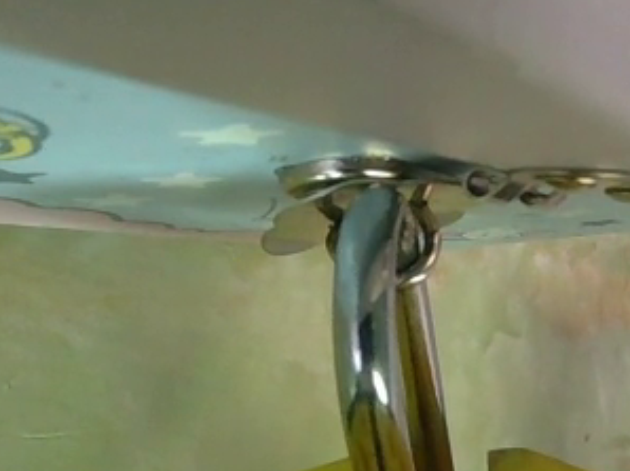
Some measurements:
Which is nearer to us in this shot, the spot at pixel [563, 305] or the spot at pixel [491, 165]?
The spot at pixel [491, 165].
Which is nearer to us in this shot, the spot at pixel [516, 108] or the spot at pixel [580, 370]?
The spot at pixel [516, 108].
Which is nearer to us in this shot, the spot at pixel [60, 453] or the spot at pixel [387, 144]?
The spot at pixel [387, 144].
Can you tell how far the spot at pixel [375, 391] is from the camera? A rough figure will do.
About 0.06 meters.
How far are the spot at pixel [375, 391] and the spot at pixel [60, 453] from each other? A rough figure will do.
About 0.06 meters.
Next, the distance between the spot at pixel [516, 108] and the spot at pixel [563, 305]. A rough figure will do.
About 0.23 meters.
